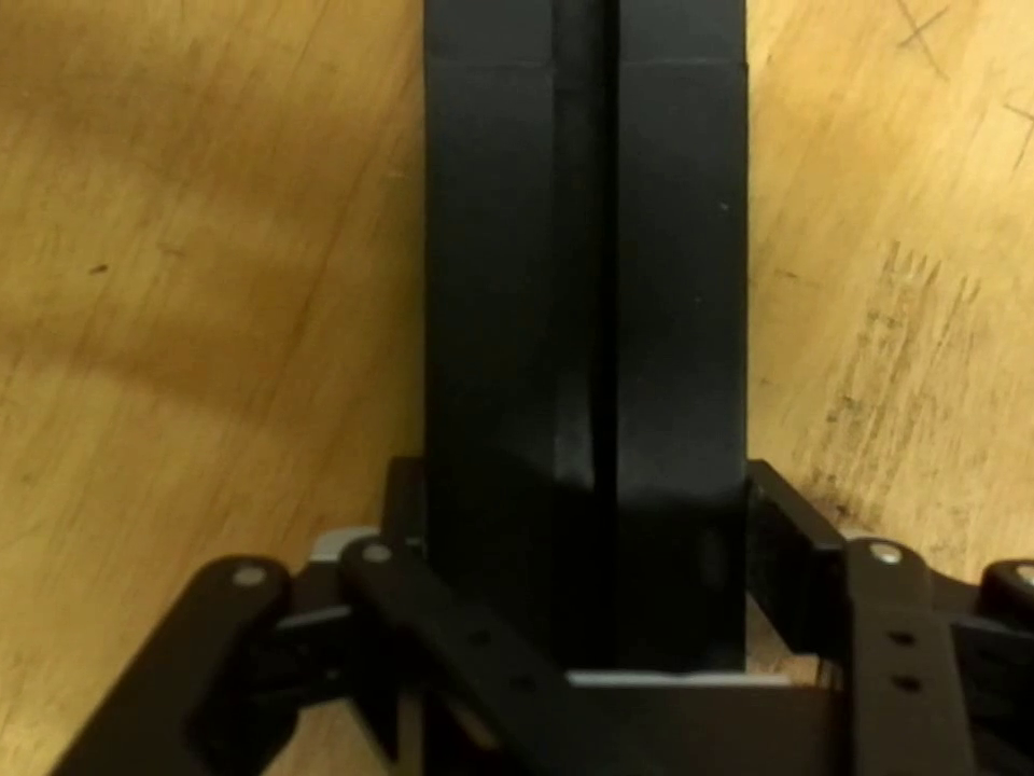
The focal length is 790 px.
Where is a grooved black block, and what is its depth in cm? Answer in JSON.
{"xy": [680, 322], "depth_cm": 14.6}
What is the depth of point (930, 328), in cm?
17.1
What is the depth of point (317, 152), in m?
0.168
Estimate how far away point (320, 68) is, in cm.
16.8
